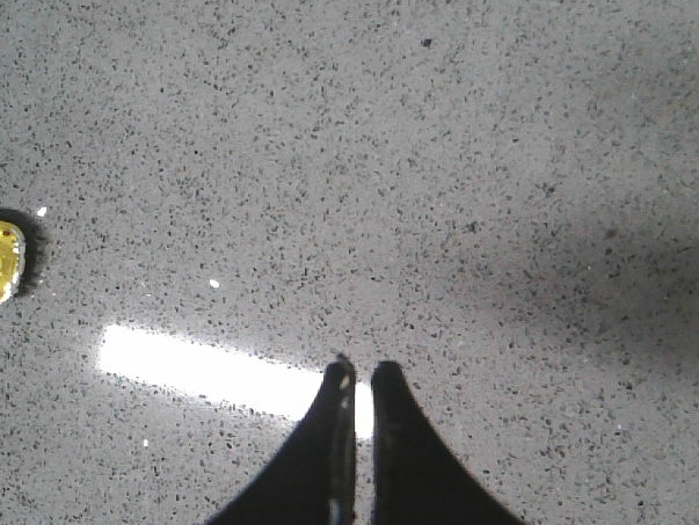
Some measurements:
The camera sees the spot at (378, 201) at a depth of 10.8 inches.
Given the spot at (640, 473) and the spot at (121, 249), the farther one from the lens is the spot at (121, 249).
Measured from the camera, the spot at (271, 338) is 11.1 inches away.
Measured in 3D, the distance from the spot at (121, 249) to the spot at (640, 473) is 10.6 inches.
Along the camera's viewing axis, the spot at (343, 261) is 10.9 inches out.
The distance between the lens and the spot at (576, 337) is 10.0 inches.
